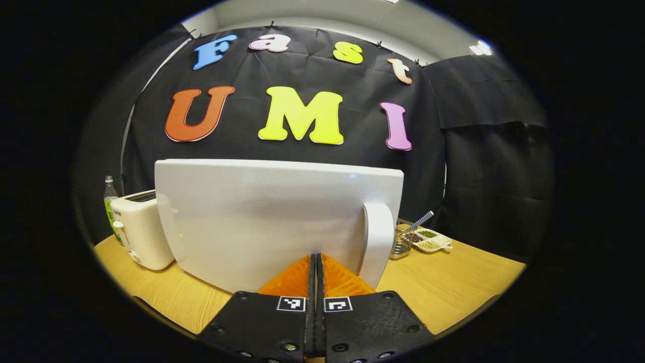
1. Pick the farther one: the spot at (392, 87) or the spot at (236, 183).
The spot at (392, 87)
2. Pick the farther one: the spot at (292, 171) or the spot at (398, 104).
The spot at (398, 104)
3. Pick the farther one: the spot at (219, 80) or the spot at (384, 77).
The spot at (384, 77)
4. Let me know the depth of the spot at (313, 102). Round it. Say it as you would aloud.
Sixty centimetres
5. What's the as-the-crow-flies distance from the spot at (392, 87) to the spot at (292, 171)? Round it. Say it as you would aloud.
Ninety-two centimetres
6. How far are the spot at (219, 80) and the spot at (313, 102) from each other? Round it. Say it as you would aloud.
Forty-five centimetres
